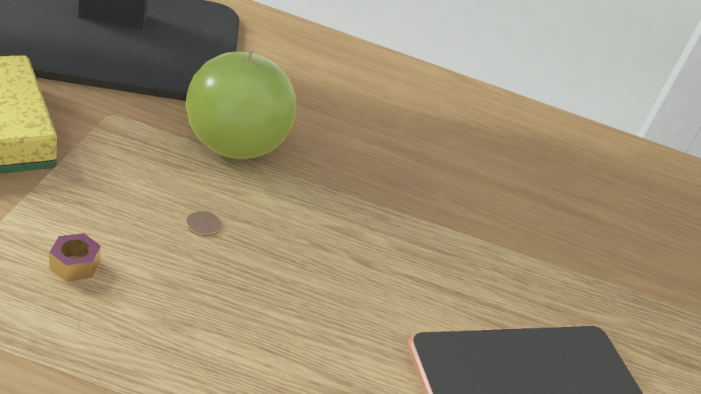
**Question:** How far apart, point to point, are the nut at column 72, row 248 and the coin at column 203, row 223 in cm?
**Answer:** 8.8 cm

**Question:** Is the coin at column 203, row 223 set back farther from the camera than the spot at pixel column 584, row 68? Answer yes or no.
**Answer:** no

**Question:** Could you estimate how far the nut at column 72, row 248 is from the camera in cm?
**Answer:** 48.5 cm

